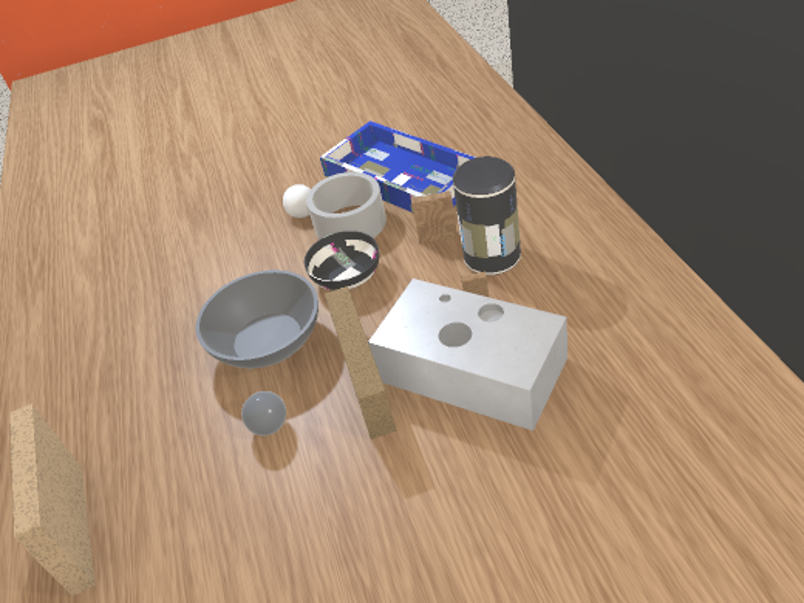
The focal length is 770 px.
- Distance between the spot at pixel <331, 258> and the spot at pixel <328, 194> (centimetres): 10.6
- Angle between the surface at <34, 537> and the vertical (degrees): 1
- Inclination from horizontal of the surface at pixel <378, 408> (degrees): 90
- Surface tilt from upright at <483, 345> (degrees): 90
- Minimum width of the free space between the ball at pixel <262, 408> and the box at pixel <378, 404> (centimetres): 6.9
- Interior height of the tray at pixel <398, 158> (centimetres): 2.4
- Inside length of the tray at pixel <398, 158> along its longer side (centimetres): 18.5
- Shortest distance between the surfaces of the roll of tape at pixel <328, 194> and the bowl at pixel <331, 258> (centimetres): 1.0
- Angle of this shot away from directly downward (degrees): 46
